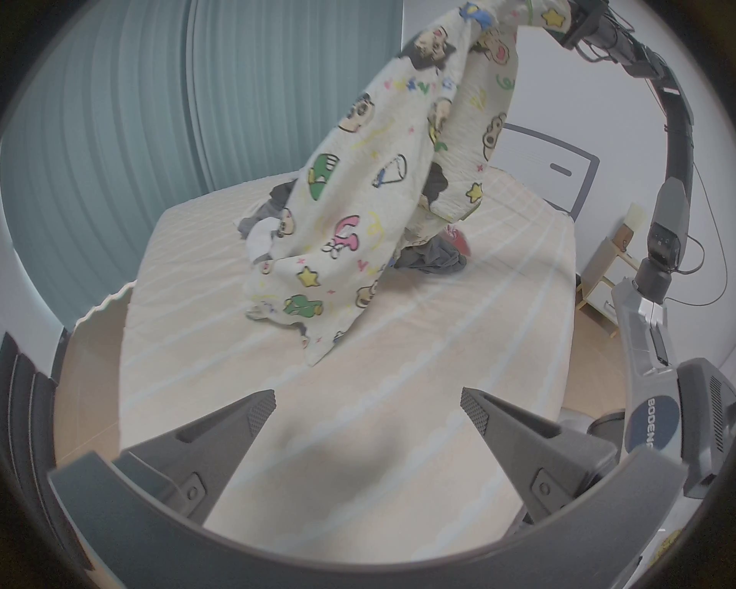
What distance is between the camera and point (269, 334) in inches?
9.97

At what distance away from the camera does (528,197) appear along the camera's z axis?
865 millimetres

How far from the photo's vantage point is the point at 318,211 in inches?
7.24

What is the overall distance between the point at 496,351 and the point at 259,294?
0.32 meters

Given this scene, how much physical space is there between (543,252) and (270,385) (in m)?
0.75

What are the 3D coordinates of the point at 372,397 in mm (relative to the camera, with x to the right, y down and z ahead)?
(6, 112, 200)

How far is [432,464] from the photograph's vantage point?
14.8 cm

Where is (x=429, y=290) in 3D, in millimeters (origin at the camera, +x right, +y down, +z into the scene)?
(108, -7, 330)

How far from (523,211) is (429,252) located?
775 millimetres

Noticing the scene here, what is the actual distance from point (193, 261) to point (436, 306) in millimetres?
542

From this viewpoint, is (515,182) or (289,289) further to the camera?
(515,182)

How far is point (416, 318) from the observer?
28.3 cm

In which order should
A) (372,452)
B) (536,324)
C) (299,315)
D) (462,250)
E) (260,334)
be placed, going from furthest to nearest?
1. (462,250)
2. (536,324)
3. (260,334)
4. (299,315)
5. (372,452)

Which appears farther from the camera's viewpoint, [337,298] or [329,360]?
[329,360]

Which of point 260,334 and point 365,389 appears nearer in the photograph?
point 365,389

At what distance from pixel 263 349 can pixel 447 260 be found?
0.33m

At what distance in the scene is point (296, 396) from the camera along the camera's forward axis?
197 mm

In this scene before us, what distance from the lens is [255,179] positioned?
3.789 ft

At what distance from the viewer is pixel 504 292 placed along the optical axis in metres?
0.34

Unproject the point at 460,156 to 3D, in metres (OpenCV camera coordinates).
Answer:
(0.090, -0.132, 0.155)

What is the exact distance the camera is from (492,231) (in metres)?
0.54

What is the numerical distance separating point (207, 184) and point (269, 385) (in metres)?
1.41

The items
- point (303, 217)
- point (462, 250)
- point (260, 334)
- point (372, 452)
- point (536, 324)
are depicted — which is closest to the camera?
point (372, 452)
